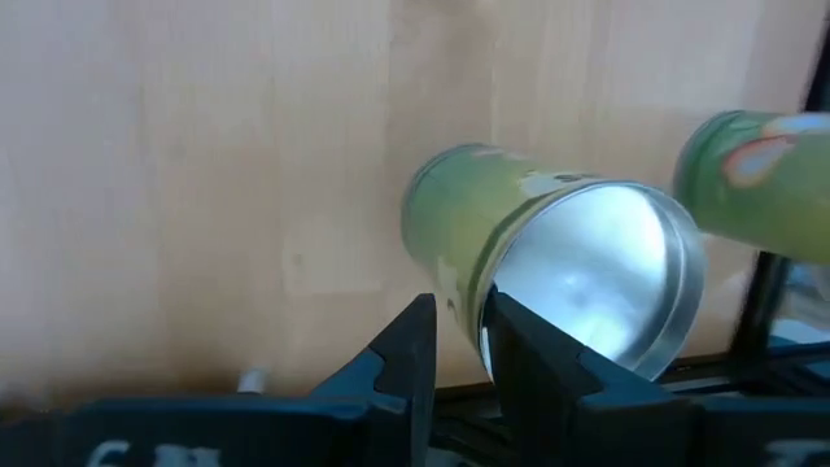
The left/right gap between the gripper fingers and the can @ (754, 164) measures 14 centimetres right.
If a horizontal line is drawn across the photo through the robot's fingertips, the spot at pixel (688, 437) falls below it.
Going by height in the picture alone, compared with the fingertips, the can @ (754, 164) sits higher.
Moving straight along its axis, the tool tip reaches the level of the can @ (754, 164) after 9 centimetres.
